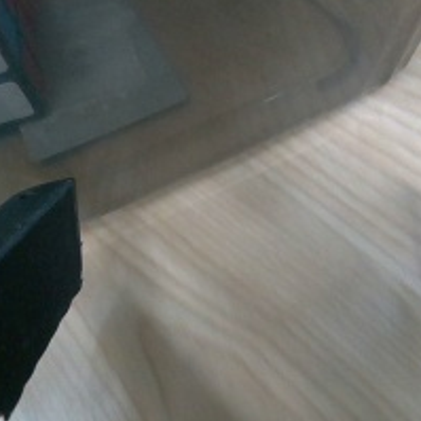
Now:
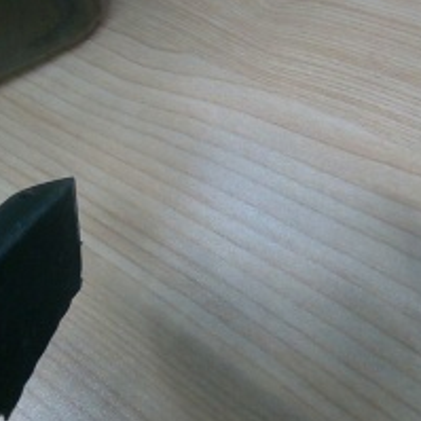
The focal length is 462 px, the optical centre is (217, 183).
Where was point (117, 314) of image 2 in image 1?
[365, 300]
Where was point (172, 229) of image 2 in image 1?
[419, 218]
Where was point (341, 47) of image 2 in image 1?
out of view
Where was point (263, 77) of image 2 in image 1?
out of view
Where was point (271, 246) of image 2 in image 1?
out of view
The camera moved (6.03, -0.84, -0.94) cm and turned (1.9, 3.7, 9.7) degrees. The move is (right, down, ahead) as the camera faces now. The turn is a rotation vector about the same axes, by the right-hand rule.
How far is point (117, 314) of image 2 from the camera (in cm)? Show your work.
In image 1: (365, 300)
Lens distortion: small
Corrected for the turn = (365, 300) rotated by (-1.9, -3.7, -9.7) degrees = (352, 290)
Disparity in x = 352 - 117 = 235 px
Pixels from centre = 352 - 217 = 135 px
Depth = (focal length · move right - pixels from centre · move ahead) / disparity = (462 · 6.03 - 135 · (-0.94)) / 235 = (2785.86 - (-126.9)) / 235 = 2912.76 / 235 = 12.4 cm
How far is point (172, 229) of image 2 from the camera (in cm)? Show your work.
In image 1: (419, 218)
Lens distortion: small
Corrected for the turn = (419, 218) rotated by (-1.9, -3.7, -9.7) degrees = (389, 201)
Disparity in x = 389 - 172 = 217 px
Pixels from centre = 389 - 217 = 172 px
Depth = (focal length · move right - pixels from centre · move ahead) / disparity = (462 · 6.03 - 172 · (-0.94)) / 217 = (2785.86 - (-161.68)) / 217 = 2947.54 / 217 = 13.6 cm
